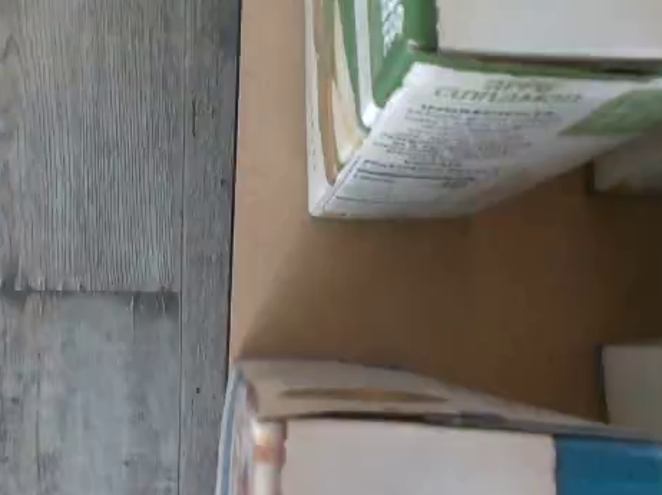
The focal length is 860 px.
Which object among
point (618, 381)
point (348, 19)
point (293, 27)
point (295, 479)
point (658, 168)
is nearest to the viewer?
point (295, 479)

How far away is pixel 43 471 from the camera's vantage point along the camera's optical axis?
39.4cm

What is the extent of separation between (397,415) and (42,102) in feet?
1.078

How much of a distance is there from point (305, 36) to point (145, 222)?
12.8 centimetres

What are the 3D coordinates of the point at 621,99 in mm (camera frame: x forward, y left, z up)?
(156, -51, 26)

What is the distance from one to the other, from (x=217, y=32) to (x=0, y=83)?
106 mm

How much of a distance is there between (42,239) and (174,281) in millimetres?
65

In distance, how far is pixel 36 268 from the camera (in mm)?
404

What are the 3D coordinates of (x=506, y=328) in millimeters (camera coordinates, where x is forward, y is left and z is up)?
(335, -68, -31)

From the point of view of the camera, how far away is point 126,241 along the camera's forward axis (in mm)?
409

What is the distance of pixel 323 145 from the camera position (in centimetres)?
25.8

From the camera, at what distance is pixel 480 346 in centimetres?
33.4

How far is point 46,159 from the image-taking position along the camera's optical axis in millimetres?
410

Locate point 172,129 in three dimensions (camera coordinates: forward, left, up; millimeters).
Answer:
(416, 76, 57)

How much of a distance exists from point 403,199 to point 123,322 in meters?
0.183

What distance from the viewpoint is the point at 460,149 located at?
196mm

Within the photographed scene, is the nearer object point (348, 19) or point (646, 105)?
point (646, 105)

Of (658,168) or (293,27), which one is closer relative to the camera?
(658,168)

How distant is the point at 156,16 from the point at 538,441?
0.342 m

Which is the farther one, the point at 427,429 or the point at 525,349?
the point at 525,349

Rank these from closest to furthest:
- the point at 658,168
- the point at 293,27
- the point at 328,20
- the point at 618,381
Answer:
the point at 328,20 → the point at 658,168 → the point at 618,381 → the point at 293,27

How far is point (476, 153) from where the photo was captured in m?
0.200

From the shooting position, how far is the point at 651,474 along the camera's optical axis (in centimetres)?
13.4
